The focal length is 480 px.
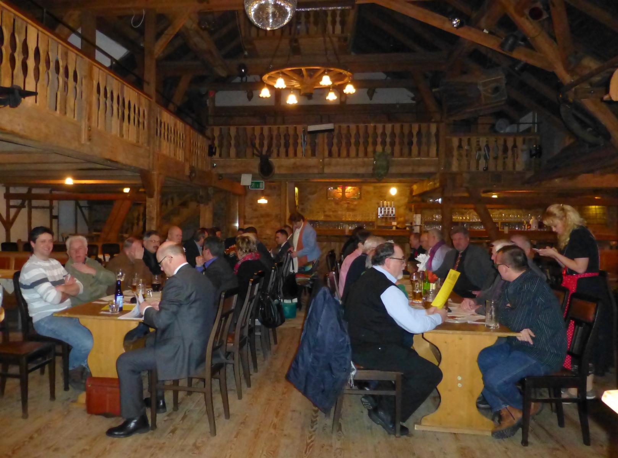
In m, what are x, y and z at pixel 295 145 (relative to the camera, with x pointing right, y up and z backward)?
(-0.31, 1.98, -11.41)

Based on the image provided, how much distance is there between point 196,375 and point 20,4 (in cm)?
778

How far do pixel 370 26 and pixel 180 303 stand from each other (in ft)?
36.3

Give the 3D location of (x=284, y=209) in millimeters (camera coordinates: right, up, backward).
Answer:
(-673, 527, -13219)

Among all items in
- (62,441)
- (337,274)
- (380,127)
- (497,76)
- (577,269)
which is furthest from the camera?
(380,127)

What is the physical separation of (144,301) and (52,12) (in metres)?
5.94

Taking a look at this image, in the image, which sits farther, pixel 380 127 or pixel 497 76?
pixel 380 127

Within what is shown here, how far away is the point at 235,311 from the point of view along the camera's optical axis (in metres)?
4.25

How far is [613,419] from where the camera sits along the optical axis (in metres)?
3.67

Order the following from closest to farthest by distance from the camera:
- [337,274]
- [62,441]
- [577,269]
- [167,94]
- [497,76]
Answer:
1. [62,441]
2. [577,269]
3. [337,274]
4. [497,76]
5. [167,94]

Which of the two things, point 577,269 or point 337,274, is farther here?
point 337,274

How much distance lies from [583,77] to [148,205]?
6.30 meters

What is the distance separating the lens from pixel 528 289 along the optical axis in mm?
3230

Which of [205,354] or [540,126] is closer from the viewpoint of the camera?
[205,354]

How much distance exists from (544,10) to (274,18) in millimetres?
3473

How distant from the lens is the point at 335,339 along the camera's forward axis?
10.2ft

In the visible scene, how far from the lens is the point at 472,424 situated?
11.3 ft

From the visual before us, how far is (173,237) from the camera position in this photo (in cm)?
662

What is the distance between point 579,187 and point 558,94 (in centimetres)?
212

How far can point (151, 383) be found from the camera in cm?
338

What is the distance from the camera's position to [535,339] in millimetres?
3207

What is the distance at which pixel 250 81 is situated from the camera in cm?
1380

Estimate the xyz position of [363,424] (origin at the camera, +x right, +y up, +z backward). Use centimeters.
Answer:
(40, -145, -360)
